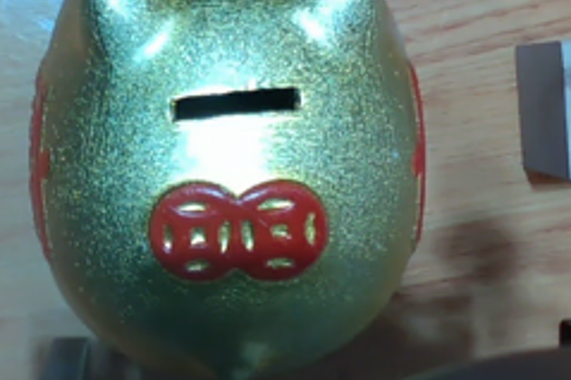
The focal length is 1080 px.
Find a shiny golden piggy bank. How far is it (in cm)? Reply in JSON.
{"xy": [228, 120], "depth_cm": 30.7}
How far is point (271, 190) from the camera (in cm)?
30.4
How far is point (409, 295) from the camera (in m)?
0.43
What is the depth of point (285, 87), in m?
0.31
